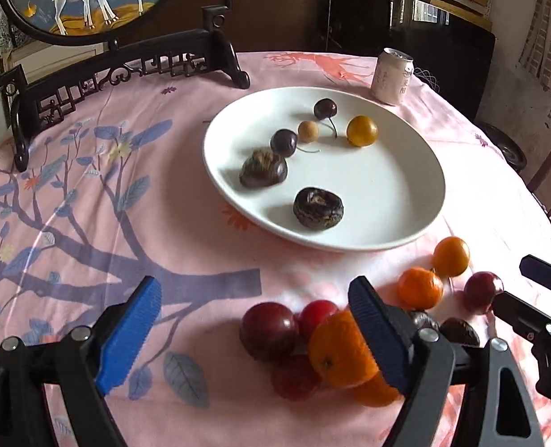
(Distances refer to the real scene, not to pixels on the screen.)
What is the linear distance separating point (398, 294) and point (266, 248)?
11.3cm

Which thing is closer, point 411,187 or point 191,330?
point 191,330

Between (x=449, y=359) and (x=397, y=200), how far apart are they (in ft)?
0.737

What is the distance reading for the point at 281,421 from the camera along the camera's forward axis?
143 mm

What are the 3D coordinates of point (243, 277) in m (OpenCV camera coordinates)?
(-0.023, 0.041, 0.205)

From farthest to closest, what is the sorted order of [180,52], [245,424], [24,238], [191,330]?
[180,52] → [24,238] → [191,330] → [245,424]

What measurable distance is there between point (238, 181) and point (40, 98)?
347 millimetres

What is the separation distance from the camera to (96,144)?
0.288 meters

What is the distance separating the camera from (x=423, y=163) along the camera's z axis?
0.920 ft

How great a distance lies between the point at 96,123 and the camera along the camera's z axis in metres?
0.315

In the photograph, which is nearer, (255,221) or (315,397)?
(315,397)

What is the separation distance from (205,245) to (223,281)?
1.40 inches

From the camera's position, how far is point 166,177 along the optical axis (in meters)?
0.256

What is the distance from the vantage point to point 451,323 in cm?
16.4

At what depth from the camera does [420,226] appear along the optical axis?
21.5 centimetres

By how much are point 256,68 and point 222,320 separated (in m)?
0.460

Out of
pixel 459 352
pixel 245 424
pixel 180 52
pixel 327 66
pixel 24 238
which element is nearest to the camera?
pixel 459 352

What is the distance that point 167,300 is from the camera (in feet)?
0.612

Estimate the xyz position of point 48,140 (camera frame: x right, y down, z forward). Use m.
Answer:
(-0.338, -0.120, 0.295)

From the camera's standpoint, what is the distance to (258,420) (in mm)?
143

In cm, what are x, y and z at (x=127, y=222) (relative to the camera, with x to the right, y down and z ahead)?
(-13.3, 0.0, 22.4)

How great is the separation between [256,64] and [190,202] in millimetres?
374
